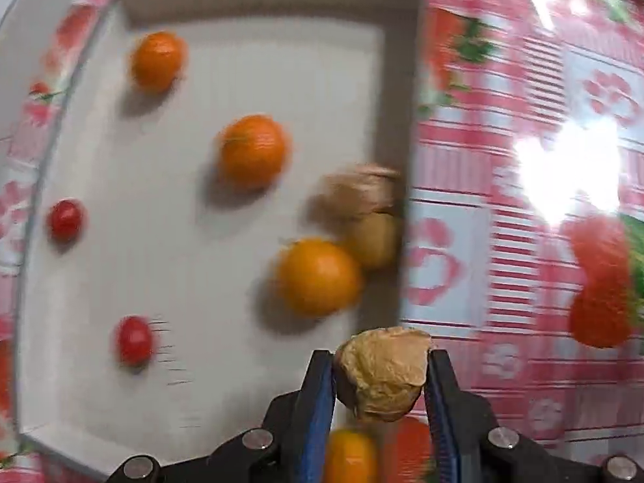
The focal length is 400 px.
Could a parallel gripper set to 5 cm close around the yellowish fruit at (317,275)?
Answer:
yes
gripper aperture needed for the wrinkled tan walnut at (382,364)? Reply in plain English.
Answer:
To fit around the wrinkled tan walnut at (382,364), the fingers should spread 2.4 cm.
what is distance of the white tray to the camera
Reply in plain English.
Answer:
From the viewpoint of this photo, the white tray is 21.3 cm away.
